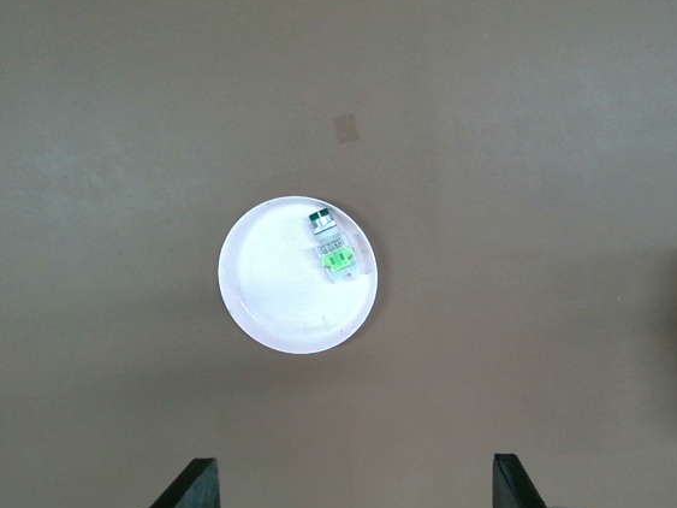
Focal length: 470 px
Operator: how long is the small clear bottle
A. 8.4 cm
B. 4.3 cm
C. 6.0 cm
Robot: A
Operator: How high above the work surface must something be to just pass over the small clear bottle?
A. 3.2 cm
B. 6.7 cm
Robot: A
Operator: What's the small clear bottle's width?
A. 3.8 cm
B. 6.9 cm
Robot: A
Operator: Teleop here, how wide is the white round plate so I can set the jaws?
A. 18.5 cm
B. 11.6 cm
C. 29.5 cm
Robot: A
